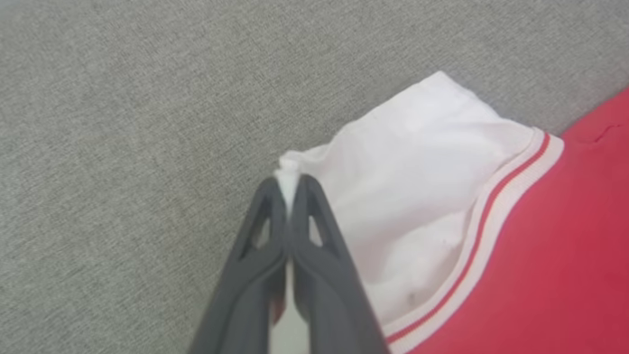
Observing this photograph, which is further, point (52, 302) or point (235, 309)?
point (52, 302)

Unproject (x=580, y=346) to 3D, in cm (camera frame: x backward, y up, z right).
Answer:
(-19.7, -7.5, 11.8)

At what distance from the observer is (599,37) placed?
0.811 ft

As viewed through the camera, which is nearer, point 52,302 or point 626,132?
point 52,302

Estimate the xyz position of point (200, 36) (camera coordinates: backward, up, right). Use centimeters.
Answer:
(-22.5, 7.3, -5.8)

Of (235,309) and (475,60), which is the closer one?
(235,309)

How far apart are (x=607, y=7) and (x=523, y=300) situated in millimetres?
183

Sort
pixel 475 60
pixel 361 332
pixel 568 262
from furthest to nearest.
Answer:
pixel 475 60 → pixel 568 262 → pixel 361 332

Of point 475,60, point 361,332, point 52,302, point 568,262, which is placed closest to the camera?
point 361,332

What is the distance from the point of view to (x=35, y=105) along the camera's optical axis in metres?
0.21

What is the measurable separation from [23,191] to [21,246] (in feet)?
0.08

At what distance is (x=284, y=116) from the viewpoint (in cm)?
21.3

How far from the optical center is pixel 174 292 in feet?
0.61

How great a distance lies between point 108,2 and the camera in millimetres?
232

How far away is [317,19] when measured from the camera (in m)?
0.23

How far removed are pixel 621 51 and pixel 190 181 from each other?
245 millimetres

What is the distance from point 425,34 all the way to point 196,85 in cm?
12.3

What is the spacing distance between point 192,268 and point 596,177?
19.7cm

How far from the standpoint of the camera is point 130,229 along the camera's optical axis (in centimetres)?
19.1

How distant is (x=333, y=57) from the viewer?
0.740 feet

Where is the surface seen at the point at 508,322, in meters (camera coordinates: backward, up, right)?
(-0.196, -0.063, 0.085)

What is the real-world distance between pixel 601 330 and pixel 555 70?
13.2 cm

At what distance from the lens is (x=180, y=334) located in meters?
0.18
